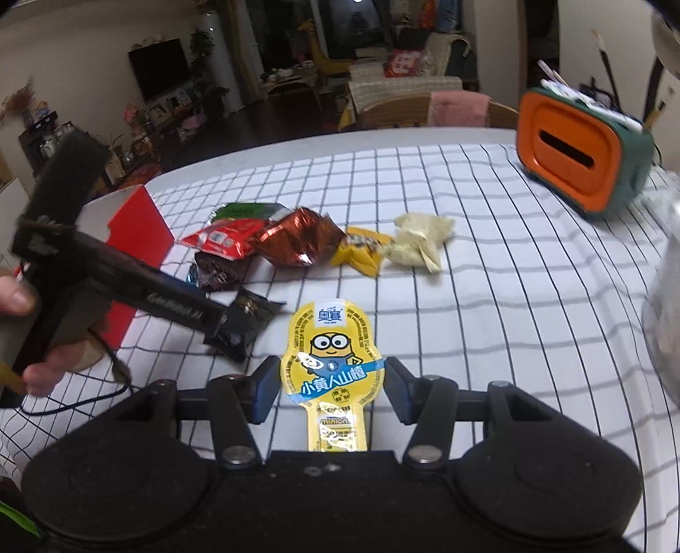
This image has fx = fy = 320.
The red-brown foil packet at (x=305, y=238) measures 0.076 meters across.
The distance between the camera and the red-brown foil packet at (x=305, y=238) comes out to 0.311 meters.
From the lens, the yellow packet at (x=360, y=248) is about 0.319 meters away.
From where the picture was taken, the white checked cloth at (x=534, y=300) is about 0.262 meters away.
